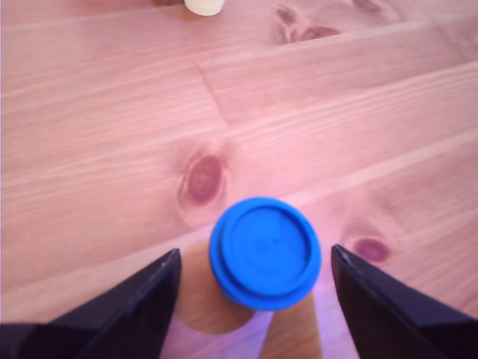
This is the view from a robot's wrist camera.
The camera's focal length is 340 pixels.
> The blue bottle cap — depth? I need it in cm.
about 10.4 centimetres
